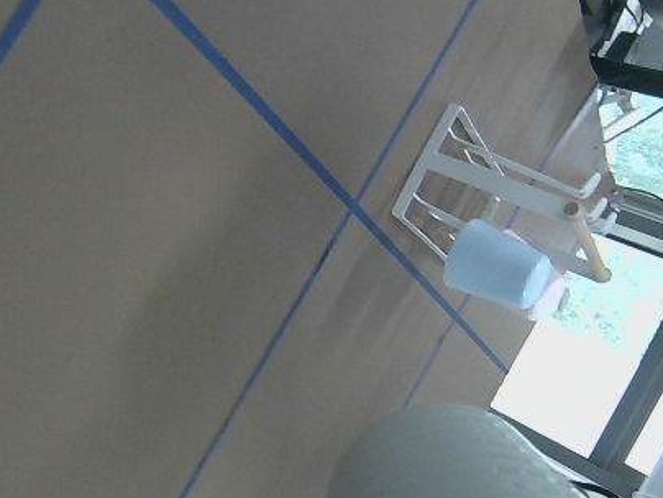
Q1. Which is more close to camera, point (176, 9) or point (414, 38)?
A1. point (176, 9)

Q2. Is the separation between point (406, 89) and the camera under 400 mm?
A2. no

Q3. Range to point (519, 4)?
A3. approx. 810 mm

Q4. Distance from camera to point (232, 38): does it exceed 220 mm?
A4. yes

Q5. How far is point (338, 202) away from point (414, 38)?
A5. approx. 157 mm

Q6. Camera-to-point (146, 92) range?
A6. approx. 462 mm

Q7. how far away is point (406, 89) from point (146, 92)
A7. approx. 306 mm

